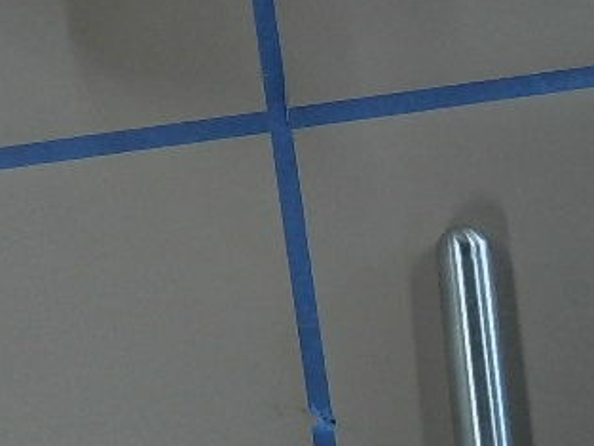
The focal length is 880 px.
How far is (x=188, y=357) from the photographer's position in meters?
0.398

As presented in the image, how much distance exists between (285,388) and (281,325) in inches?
1.09

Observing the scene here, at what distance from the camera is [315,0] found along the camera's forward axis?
39.4 cm

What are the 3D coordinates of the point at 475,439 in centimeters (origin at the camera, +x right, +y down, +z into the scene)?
(7.7, 9.4, 38.3)

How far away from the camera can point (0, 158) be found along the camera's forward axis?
0.398 metres

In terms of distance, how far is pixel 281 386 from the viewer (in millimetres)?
397

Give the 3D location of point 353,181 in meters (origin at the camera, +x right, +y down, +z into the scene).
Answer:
(0.026, -0.019, 0.395)

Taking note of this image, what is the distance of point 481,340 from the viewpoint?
38.2 centimetres

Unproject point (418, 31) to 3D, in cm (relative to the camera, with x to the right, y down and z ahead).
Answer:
(5.5, -8.7, 39.4)

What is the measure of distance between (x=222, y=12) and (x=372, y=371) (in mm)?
174

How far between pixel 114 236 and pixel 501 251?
0.173 meters

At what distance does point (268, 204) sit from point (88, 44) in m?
0.107

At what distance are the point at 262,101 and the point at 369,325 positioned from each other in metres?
0.111

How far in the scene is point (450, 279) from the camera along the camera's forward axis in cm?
38.4

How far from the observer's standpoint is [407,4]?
394 millimetres

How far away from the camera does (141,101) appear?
0.397 metres

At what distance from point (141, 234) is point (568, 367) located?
7.88 inches

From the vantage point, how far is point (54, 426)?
39.9cm
